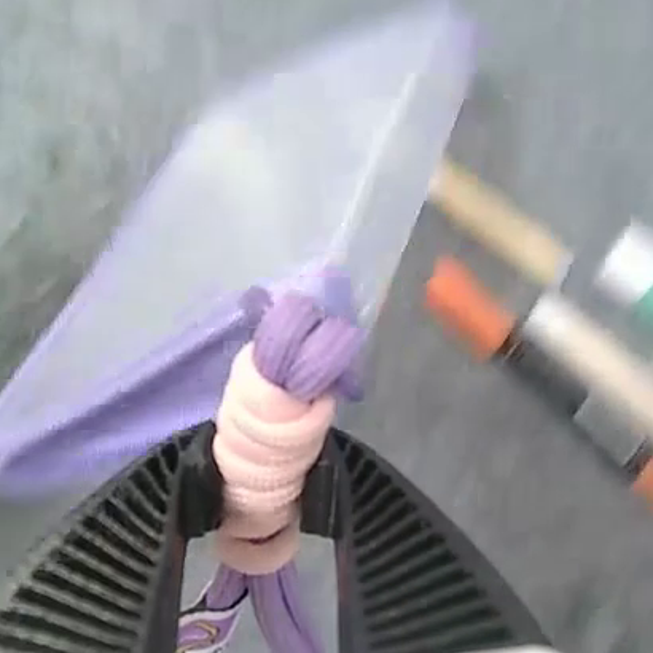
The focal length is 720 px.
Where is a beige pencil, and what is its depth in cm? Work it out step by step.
Location: (492, 215)
Edges: (483, 245), (514, 202)
Apparent span = √((514 − 483)² + (245 − 202)²) = 53 px
Actual span ≈ 2.5 cm
Depth = focal length × actual span / apparent span = 720 × 2.5 / 53 = 34.0 cm
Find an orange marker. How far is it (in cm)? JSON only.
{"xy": [539, 367], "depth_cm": 30.2}
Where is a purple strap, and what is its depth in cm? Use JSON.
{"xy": [217, 629], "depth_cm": 13.5}
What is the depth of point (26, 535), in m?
0.278
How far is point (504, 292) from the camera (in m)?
0.312
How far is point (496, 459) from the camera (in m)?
0.291
